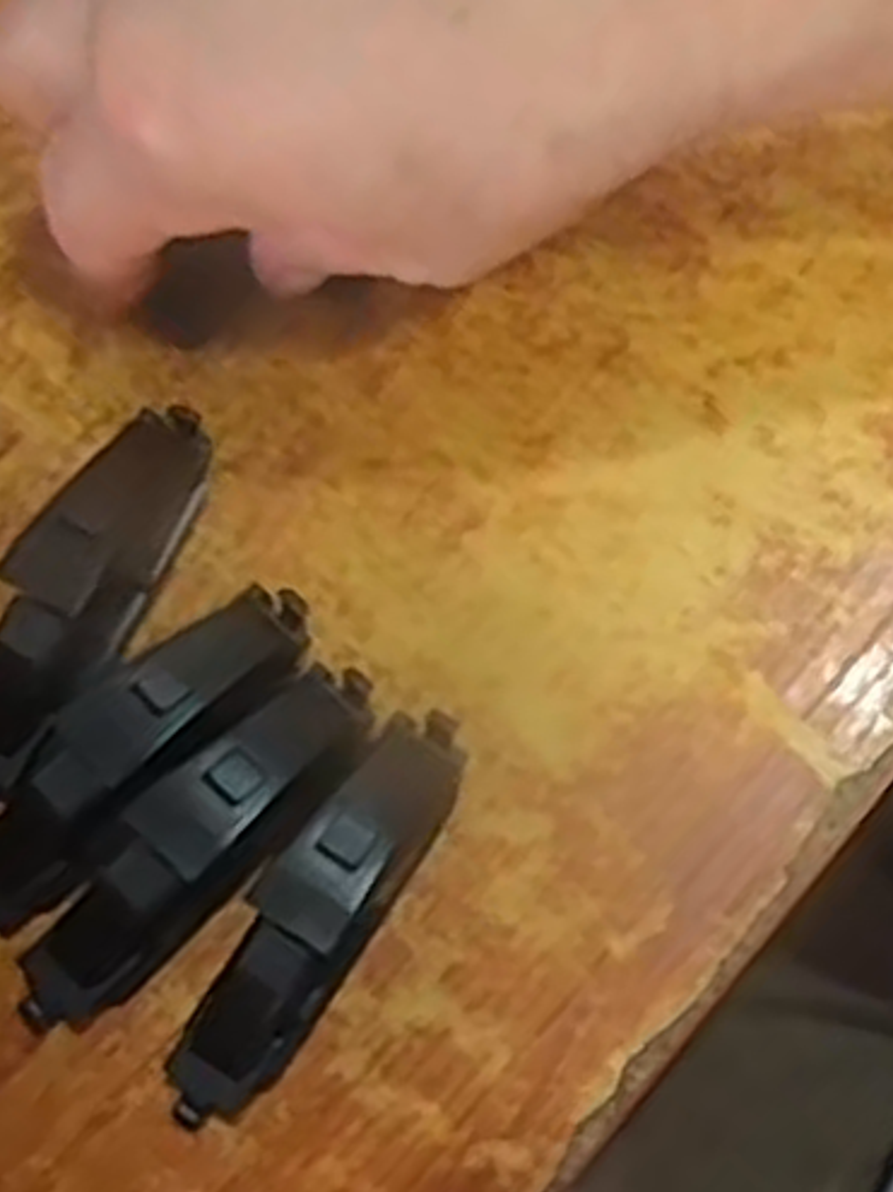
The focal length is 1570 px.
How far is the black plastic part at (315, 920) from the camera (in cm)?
28.0
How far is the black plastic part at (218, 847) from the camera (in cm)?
28.3
